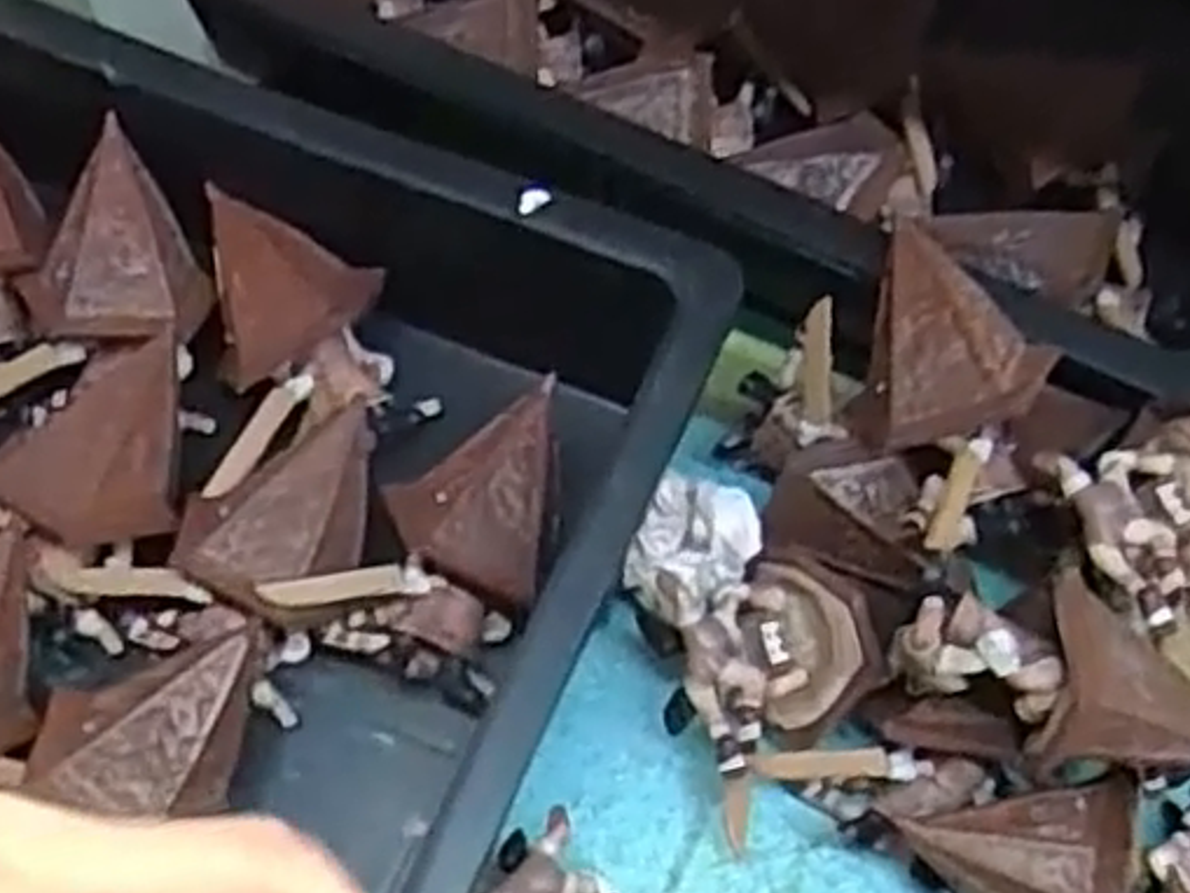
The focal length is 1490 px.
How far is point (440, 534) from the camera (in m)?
0.468
